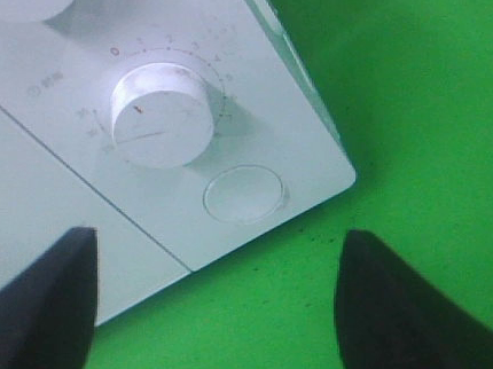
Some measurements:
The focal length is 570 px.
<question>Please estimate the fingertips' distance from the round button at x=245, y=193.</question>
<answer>12.9 centimetres.</answer>
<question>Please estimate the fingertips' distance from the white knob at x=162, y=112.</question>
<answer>8.6 centimetres.</answer>
